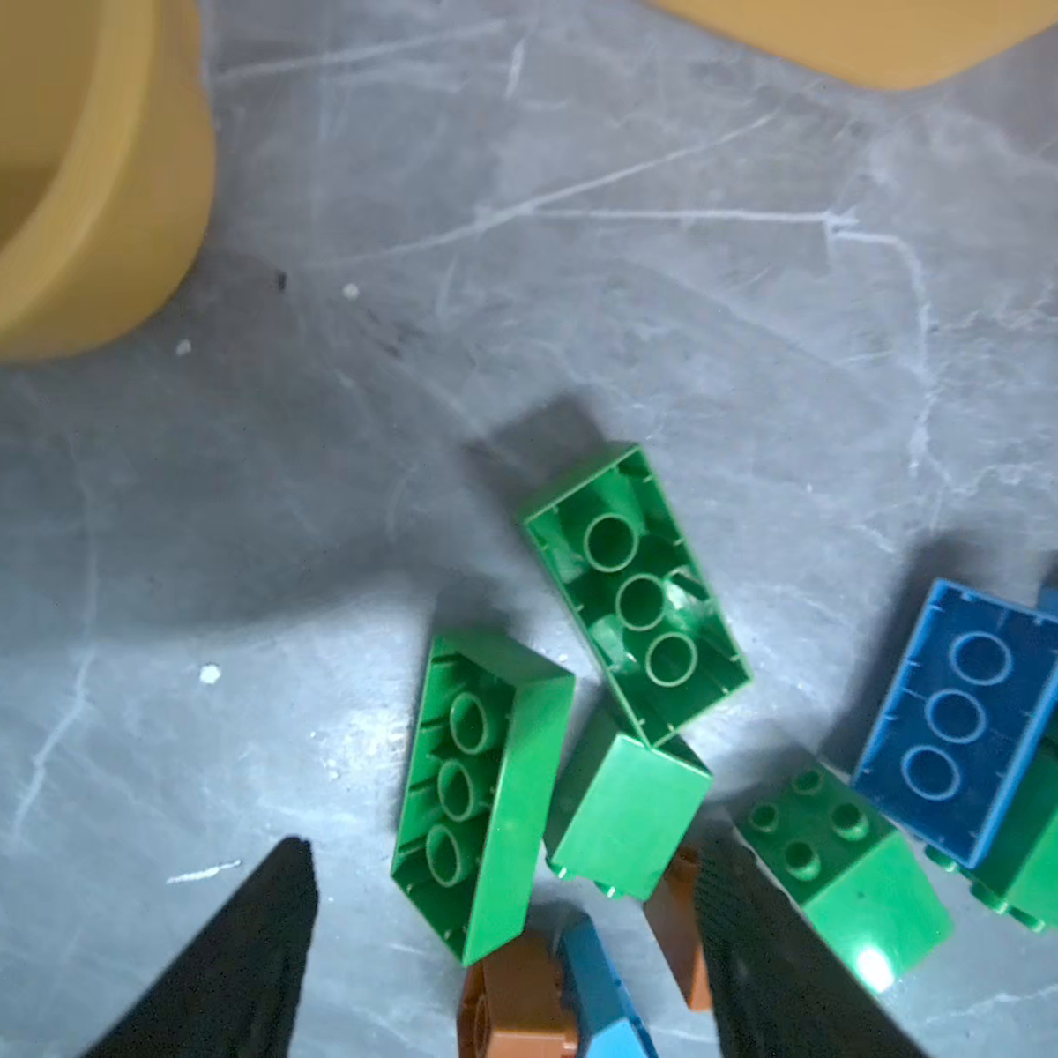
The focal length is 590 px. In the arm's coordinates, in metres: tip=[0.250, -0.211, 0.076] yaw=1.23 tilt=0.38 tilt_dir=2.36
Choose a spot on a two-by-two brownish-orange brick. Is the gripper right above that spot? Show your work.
Two-by-two brownish-orange brick: at (513, 1016)
Going straight down, the gripper lands at: (478, 749)
Error right in the picture: about 0.009 m
Error up in the picture: about -0.067 m
Picture right, in the arm's axes = (cos(yaw), sin(yaw)) = (cos(1.23), sin(1.23)) = (0.334, 0.942)
Picture up, in the arm's axes = (-sin(yaw), cos(yaw)) = (-0.942, 0.334)
Move = error right * picture right + error up * picture up = 0.009 * (0.334, 0.942) + (-0.067) * (-0.942, 0.334) = (0.066, -0.014) m
New position = tip + move = (0.250, -0.211) + (0.066, -0.014) = (0.316, -0.225) m
Length of the move = sqrt(0.066^2 + (-0.014)^2) = 0.067 m
Lined up (within 0.02 m)? 0.067 >= 0.02, so no
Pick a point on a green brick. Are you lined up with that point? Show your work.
Green brick: at (495, 696)
Going straight down, the gripper lands at: (478, 749)
Error right in the picture: about 0.005 m
Error up in the picture: about 0.011 m
Picture right, in the arm's axes = (cos(yaw), sin(yaw)) = (cos(1.23), sin(1.23)) = (0.334, 0.942)
Picture up, in the arm's axes = (-sin(yaw), cos(yaw)) = (-0.942, 0.334)
Move = error right * picture right + error up * picture up = 0.005 * (0.334, 0.942) + 0.011 * (-0.942, 0.334) = (-0.009, 0.008) m
New position = tip + move = (0.250, -0.211) + (-0.009, 0.008) = (0.241, -0.203) m
Length of the move = sqrt((-0.009)^2 + 0.008^2) = 0.012 m
Lined up (within 0.02 m)? 0.012 < 0.02, so yes
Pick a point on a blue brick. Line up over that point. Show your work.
Blue brick: at (972, 699)
Going straight down, the gripper lands at: (478, 749)
Error right in the picture: about 0.132 m
Error up in the picture: about 0.002 m
Picture right, in the arm's axes = (cos(yaw), sin(yaw)) = (cos(1.23), sin(1.23)) = (0.334, 0.942)
Picture up, in the arm's axes = (-sin(yaw), cos(yaw)) = (-0.942, 0.334)
Move = error right * picture right + error up * picture up = 0.132 * (0.334, 0.942) + 0.002 * (-0.942, 0.334) = (0.042, 0.125) m
New position = tip + move = (0.250, -0.211) + (0.042, 0.125) = (0.292, -0.086) m
Length of the move = sqrt(0.042^2 + 0.125^2) = 0.132 m
Lined up before the move (within 0.02 m)? 0.132 >= 0.02, so no
